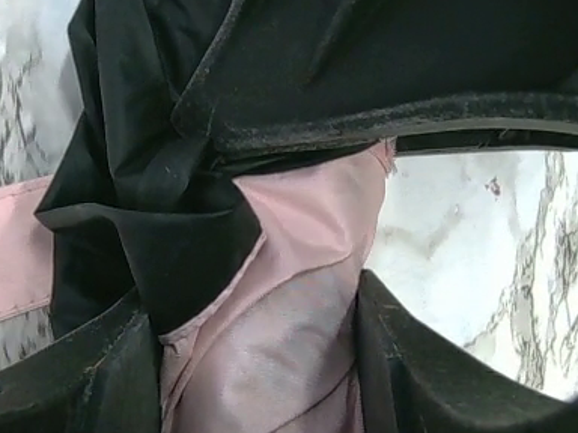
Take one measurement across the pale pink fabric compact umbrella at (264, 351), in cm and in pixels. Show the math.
Real size ~ 3.9 cm
Opposite edges: (164, 346), (353, 356)
Apparent size = sqrt((353 - 164)**2 + (356 - 346)**2) = 189 px
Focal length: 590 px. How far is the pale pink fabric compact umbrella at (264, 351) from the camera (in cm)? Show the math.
Distance = focal length * real size / apparent size = 590 * 3.9 / 189 = 12.2 cm
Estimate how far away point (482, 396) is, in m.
0.07
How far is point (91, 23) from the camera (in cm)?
13.0
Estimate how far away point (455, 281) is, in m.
0.21
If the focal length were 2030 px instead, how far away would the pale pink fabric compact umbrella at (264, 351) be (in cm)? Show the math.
Distance = focal length * real size / apparent size = 2030 * 3.9 / 189 = 41.9 cm
